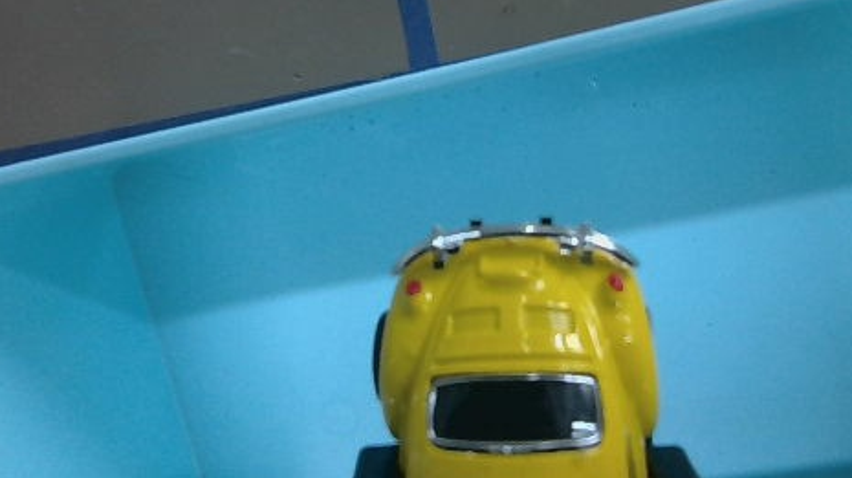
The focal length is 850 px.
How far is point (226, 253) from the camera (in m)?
0.313
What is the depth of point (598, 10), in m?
0.280
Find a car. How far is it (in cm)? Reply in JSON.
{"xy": [517, 376], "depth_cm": 12.8}
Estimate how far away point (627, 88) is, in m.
0.282
